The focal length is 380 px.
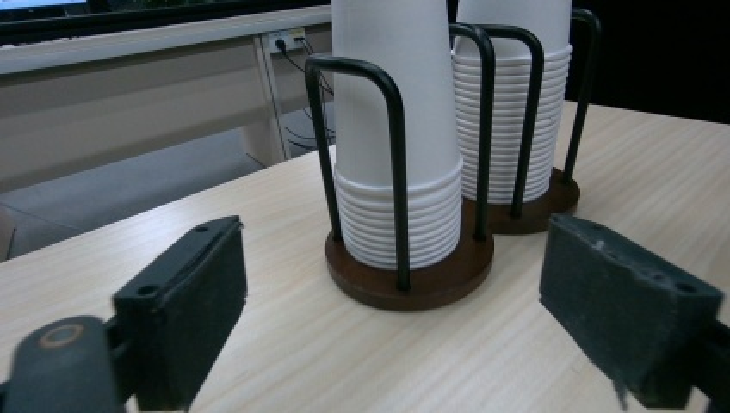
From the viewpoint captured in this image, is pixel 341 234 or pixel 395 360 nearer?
pixel 395 360

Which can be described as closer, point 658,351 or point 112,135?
point 658,351

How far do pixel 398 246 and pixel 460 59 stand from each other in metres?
0.130

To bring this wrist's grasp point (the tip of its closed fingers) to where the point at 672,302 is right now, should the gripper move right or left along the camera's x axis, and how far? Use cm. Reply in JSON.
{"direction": "right", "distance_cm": 4.0}

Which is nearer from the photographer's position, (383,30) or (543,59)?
(383,30)

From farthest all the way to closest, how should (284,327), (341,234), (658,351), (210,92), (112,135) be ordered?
(210,92) → (112,135) → (341,234) → (284,327) → (658,351)

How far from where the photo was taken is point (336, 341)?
191 millimetres

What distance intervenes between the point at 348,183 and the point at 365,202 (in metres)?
0.014

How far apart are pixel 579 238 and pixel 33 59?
1.473 metres

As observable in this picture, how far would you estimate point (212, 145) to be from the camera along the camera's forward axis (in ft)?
7.170

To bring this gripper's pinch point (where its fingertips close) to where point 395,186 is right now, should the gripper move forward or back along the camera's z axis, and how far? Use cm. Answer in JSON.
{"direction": "forward", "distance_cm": 5.4}

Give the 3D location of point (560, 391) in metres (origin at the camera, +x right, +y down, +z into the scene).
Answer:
(0.083, 0.078, 0.157)

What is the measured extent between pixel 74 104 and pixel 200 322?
1.466 m

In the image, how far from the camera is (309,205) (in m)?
0.315

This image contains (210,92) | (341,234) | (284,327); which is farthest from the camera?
(210,92)

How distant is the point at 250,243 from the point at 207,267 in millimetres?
207

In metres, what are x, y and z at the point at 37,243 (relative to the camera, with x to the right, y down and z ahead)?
(-1.283, 0.142, 1.449)

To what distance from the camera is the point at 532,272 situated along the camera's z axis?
220 mm

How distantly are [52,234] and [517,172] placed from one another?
184.6 cm

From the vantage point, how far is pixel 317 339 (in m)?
0.193

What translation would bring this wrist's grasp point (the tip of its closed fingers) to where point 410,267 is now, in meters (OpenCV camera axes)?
(0.016, 0.027, 0.098)

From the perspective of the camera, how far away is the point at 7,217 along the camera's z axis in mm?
1574

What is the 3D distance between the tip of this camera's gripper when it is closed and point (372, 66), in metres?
0.072

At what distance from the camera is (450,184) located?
0.199 m

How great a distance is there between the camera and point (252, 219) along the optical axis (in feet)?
0.998

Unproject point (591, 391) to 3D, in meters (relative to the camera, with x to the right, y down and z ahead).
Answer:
(0.095, 0.078, 0.156)

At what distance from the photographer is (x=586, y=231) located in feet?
0.271
